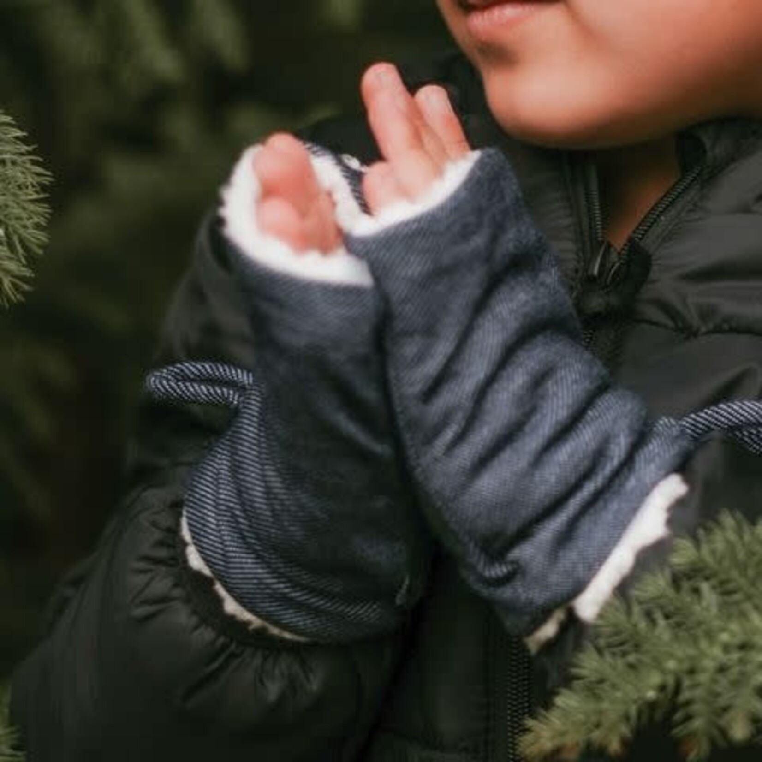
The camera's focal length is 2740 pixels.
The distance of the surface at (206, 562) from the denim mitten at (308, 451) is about six centimetres.
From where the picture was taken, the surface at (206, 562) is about seventy-nine centimetres away.
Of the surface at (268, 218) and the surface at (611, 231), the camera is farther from the surface at (611, 231).
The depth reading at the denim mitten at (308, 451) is seventy-four centimetres.
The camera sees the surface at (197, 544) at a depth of seventy-nine centimetres.
